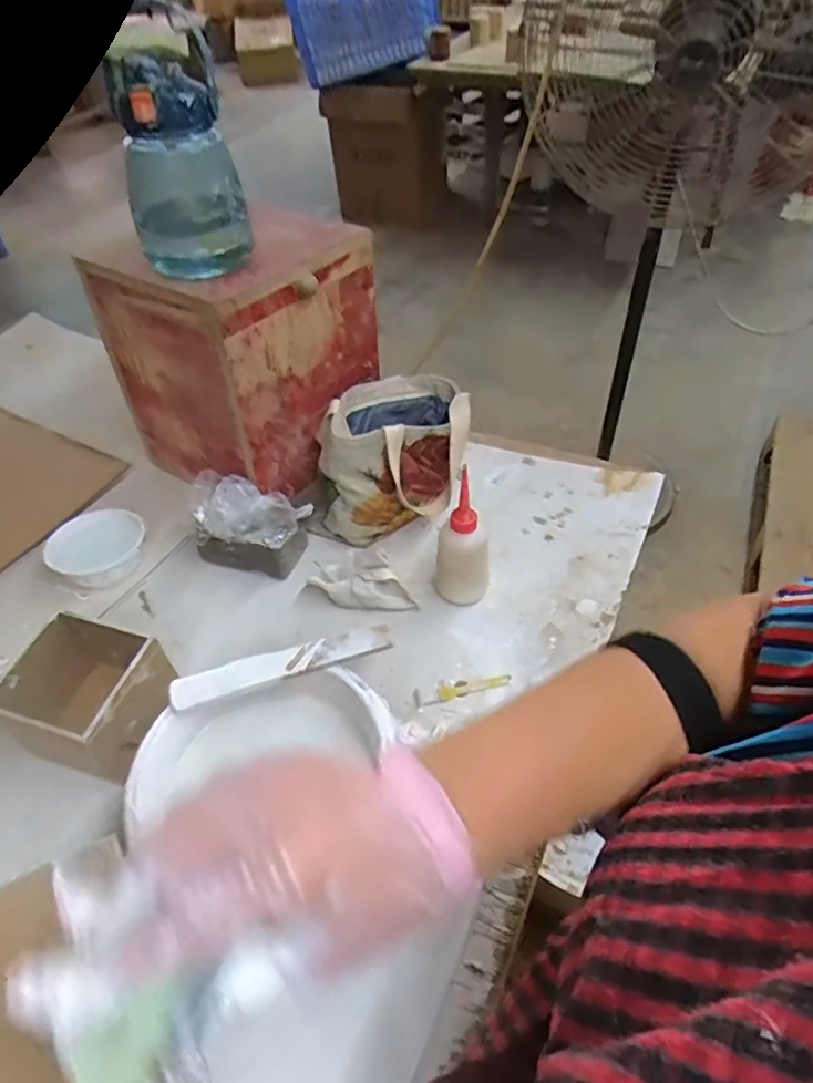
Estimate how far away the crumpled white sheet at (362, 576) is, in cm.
75.5
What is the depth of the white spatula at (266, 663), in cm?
59.3
